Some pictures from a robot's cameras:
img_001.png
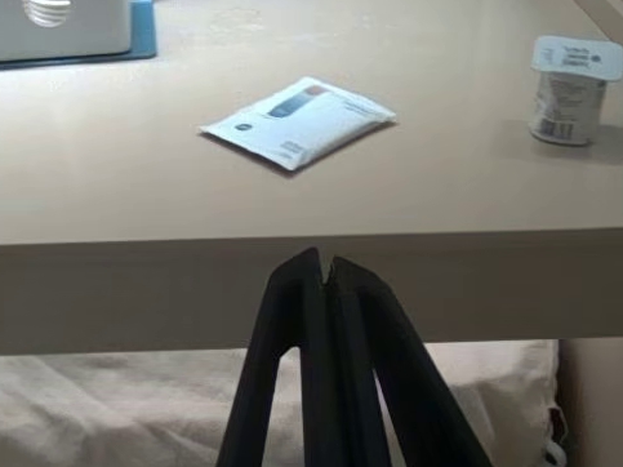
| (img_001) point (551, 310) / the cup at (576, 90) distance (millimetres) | 160 |
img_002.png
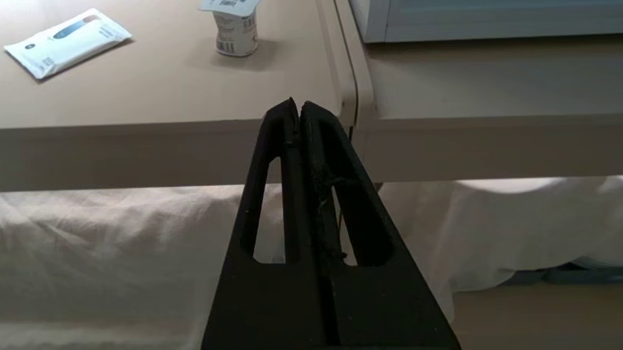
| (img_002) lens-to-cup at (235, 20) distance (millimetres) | 504 |
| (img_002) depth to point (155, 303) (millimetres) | 814 |
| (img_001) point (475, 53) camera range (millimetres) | 805 |
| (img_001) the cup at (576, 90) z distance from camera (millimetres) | 632 |
